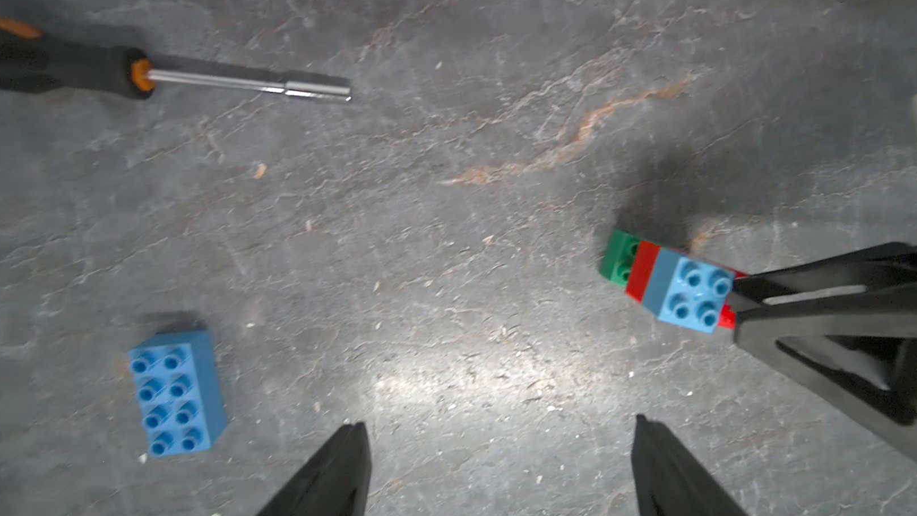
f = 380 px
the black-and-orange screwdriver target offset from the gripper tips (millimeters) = 200 to the left, 74 up and 135 forward
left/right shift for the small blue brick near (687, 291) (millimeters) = 94 to the right
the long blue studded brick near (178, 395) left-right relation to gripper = left
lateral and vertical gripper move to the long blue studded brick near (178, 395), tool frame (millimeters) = 180 to the left and 84 down
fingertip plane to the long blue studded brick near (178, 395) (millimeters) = 92
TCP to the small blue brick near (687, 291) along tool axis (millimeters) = 91
